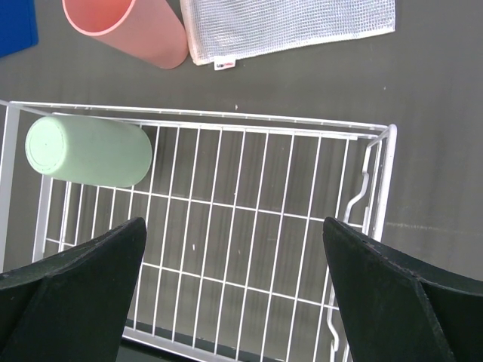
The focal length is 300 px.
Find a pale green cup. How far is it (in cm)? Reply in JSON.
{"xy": [74, 148], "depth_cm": 25.8}
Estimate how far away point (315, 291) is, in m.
0.333
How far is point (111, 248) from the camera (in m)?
0.108
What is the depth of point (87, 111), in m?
0.433
